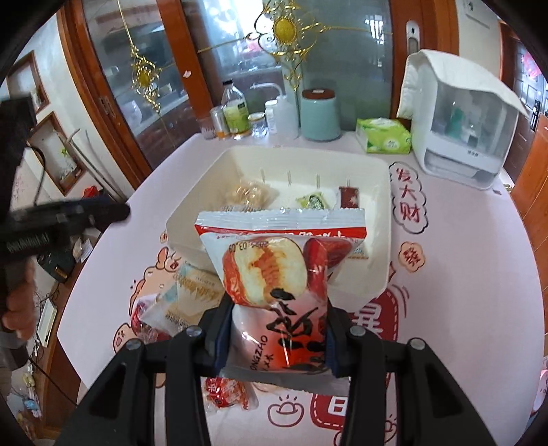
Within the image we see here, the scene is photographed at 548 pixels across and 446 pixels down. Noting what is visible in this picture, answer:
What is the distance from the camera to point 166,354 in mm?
66

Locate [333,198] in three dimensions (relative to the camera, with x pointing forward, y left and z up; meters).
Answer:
(0.381, -0.111, 0.071)

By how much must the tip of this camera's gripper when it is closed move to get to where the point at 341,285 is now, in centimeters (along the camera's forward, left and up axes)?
(15.0, -9.3, -3.4)

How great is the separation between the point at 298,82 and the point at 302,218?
1.974ft

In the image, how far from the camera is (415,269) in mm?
271

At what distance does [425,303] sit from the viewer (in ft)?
0.773

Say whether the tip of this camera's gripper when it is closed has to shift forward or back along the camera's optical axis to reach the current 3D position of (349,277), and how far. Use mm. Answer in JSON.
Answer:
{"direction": "forward", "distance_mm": 156}

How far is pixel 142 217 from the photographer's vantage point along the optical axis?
1.522ft

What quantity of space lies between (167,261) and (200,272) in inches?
4.23

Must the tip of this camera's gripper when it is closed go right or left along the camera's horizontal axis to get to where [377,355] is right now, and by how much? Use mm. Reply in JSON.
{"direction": "right", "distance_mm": 36}

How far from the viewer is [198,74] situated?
51.6 centimetres

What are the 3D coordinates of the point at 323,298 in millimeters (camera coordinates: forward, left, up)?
(84, -21, -26)

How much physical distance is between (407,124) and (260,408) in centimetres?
69.7

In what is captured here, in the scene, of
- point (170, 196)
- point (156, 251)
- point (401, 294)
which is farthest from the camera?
point (170, 196)

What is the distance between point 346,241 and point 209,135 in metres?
0.709

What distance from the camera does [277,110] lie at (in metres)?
0.499

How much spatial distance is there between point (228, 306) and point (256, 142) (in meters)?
0.572

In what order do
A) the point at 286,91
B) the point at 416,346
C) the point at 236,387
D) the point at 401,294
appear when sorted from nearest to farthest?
the point at 416,346
the point at 236,387
the point at 401,294
the point at 286,91

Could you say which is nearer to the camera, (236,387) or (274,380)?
(274,380)

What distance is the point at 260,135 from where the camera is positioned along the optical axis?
1.952 ft

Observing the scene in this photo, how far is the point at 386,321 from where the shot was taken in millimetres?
238

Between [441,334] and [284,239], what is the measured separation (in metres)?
0.291

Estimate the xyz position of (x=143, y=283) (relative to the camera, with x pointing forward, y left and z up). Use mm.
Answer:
(340, 253, -92)

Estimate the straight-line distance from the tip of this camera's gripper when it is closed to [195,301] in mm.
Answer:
173

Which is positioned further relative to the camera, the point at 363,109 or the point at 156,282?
the point at 363,109

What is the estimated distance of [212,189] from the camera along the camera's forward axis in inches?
14.95

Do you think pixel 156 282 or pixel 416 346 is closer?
pixel 416 346
